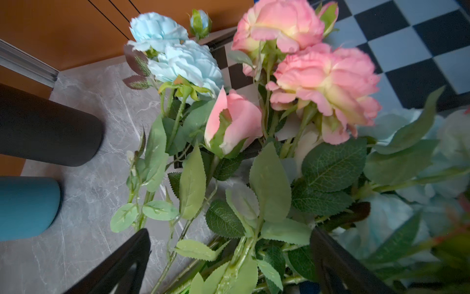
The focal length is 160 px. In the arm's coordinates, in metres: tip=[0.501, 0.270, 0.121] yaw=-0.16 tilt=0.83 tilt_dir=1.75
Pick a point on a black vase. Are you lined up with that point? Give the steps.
Black vase: at (51, 127)
Spot straight below the gripper: (247, 227)
Gap right in the picture ≈ -0.295 m
Gap up in the picture ≈ 0.112 m
Picture right, in the arm's axes = (cos(yaw), sin(yaw)) = (cos(-0.16), sin(-0.16)) = (0.987, -0.159)
Picture up, in the arm's axes = (-sin(yaw), cos(yaw)) = (0.159, 0.987)
Move = gap right × picture right + gap up × picture up = -0.295 × (0.987, -0.159) + 0.112 × (0.159, 0.987) = (-0.273, 0.157) m
Target = tip + move = (0.501, 0.270) + (-0.273, 0.157) = (0.228, 0.427) m
Length of the move = √((-0.273)² + 0.157²) = 0.315 m
Lined up (within 0.02 m)? 0.315 ≥ 0.02, so no
